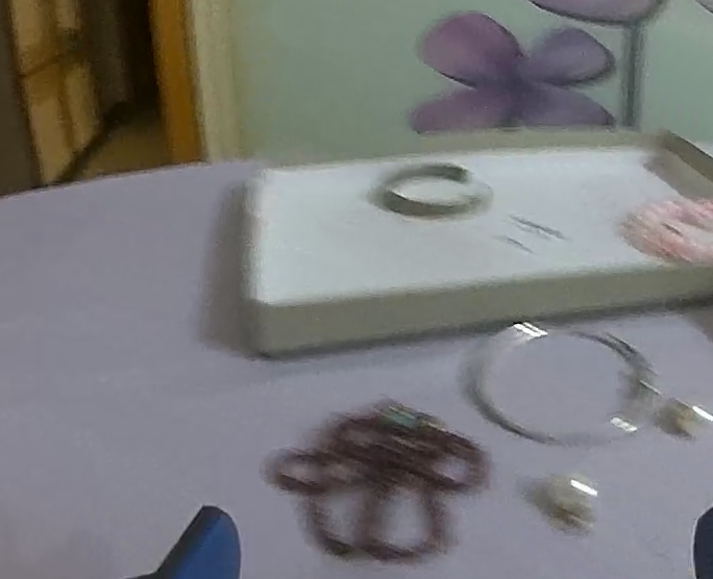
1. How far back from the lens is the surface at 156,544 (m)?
0.191 m
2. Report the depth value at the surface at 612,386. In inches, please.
9.4 in
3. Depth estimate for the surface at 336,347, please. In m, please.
0.273 m
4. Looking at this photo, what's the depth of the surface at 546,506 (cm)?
19.2 cm
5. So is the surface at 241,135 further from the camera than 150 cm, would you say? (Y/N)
N
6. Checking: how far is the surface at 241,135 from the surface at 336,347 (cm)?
60.6 cm
